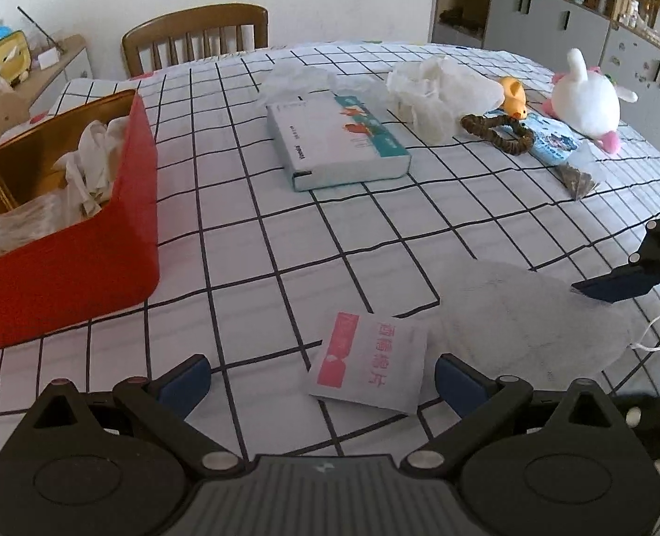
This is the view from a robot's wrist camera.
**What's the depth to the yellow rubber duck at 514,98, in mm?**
Approx. 347 millimetres.

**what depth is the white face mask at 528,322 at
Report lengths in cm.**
Approx. 17.4 centimetres.

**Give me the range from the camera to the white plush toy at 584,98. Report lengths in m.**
Approx. 0.311 metres.

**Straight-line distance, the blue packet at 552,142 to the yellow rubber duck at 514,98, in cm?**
Approx. 8.2 centimetres.

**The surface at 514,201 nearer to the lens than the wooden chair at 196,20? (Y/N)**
Y.

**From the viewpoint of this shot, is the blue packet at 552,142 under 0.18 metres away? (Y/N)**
N.

